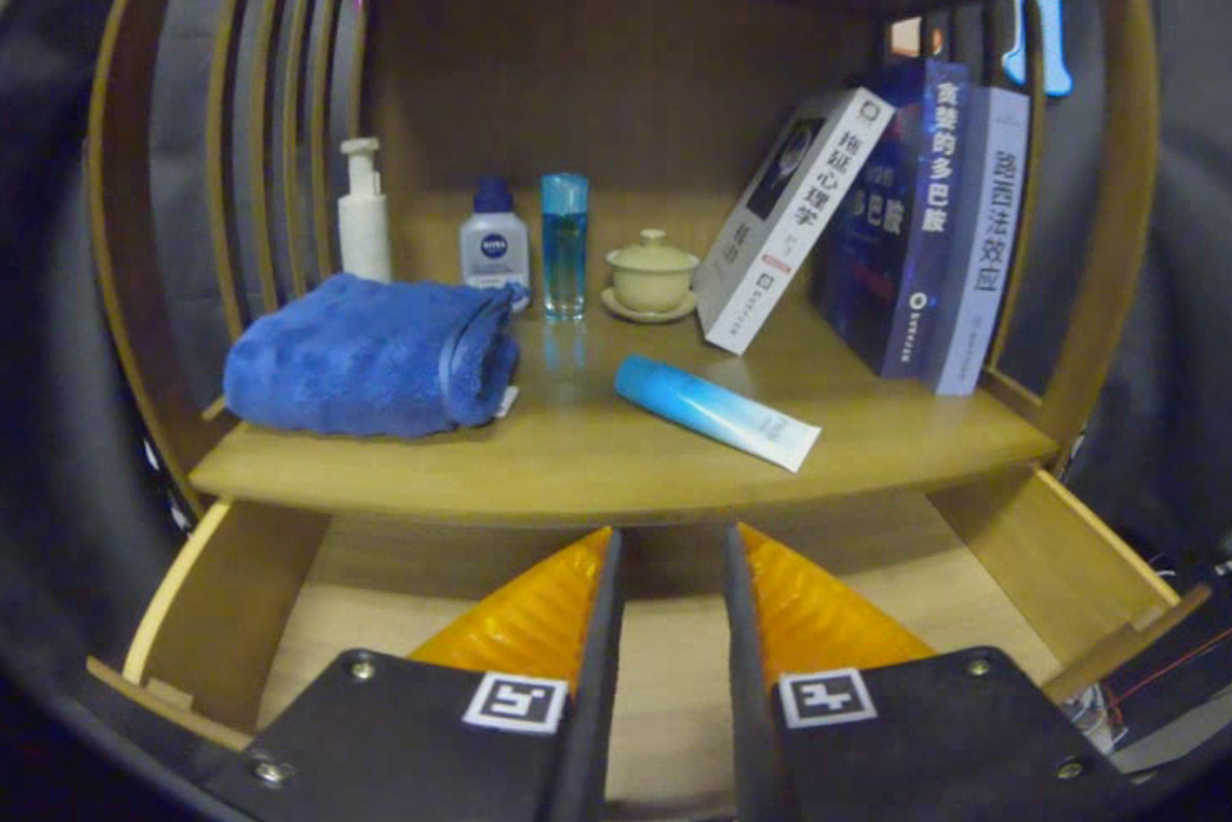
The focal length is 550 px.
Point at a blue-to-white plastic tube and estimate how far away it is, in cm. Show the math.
Pixel: (714, 411)
Edges: (616, 371), (810, 451)
Span in the image = sqrt((810 - 616)^2 + (451 - 371)^2) = 210 px
Actual span: about 12.5 cm
Depth = focal length * actual span / span in the image = 550 * 12.5 / 210 = 32.7 cm
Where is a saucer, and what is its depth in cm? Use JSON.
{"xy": [651, 317], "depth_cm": 47.0}
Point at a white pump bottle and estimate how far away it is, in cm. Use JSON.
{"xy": [366, 210], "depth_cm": 39.1}
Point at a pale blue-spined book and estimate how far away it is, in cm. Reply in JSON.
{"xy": [986, 242], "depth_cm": 32.3}
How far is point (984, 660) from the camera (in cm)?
6.2
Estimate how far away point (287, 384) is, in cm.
24.6
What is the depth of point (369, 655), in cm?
6.4
